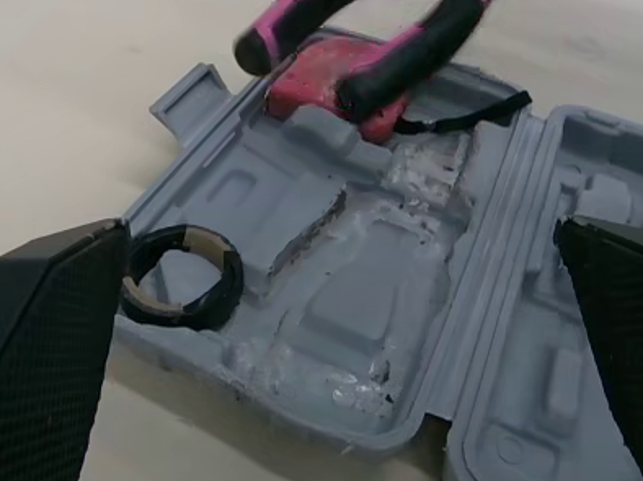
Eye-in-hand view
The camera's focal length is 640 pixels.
measured depth of the pliers @ 420,52: 17.4cm.
measured depth of the point at 464,12: 18.4cm.
measured depth of the point at 449,328: 21.7cm.
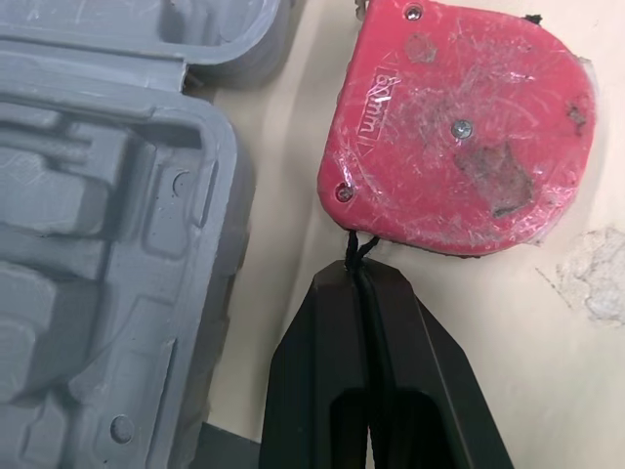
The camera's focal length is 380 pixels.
measured depth of the red tape measure @ 459,128: 8.6cm.
measured depth of the point at 396,238: 9.0cm.
measured depth of the point at 166,120: 9.3cm.
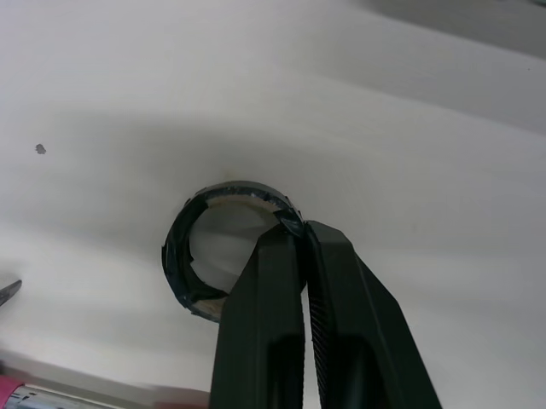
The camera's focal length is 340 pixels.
measured depth of the black tape roll @ 175,255: 9.7cm.
measured depth of the point at 252,155: 10.3cm.
measured depth of the point at 117,136: 10.4cm.
